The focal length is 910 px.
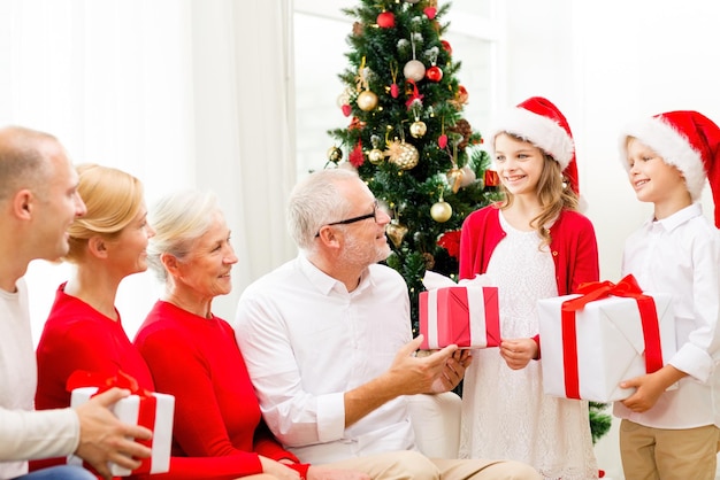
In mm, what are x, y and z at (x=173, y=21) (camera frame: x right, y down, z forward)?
(-666, -781, 3244)

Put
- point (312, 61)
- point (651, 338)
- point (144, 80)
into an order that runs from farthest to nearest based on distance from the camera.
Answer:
1. point (312, 61)
2. point (144, 80)
3. point (651, 338)

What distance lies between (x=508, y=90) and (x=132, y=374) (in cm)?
403

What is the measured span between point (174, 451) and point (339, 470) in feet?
1.41

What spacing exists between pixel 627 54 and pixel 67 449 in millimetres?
4201

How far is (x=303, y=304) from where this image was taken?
2629 millimetres

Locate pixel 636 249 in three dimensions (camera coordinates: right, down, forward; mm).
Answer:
(895, 32, 2945)

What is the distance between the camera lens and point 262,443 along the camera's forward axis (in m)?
2.50

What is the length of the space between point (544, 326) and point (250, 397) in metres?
0.85

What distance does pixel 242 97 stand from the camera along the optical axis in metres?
3.67

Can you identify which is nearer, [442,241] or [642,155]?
[642,155]

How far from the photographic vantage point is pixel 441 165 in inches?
145

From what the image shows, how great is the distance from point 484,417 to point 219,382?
90cm

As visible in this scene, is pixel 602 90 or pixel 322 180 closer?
pixel 322 180

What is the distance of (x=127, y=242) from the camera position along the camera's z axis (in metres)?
2.08

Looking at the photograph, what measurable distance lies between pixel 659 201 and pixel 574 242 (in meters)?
0.34

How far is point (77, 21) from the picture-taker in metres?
2.92

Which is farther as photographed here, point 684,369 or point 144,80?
point 144,80

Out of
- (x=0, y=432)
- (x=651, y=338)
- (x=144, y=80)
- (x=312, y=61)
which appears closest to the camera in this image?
(x=0, y=432)

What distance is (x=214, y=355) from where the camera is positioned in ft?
7.73

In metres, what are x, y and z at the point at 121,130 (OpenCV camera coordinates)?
(-0.81, -0.37, 3.07)

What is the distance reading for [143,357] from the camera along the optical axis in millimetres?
2242

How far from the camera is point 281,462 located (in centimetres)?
237
